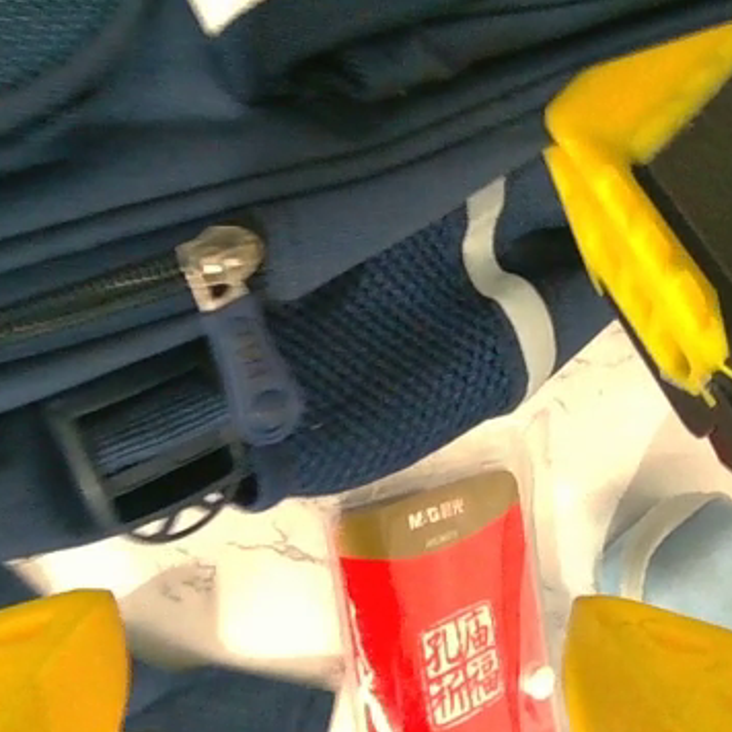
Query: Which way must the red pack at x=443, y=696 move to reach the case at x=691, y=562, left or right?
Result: right
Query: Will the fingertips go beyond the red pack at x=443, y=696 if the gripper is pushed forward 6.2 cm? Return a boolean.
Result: false
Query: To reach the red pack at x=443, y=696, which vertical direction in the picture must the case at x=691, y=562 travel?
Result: down
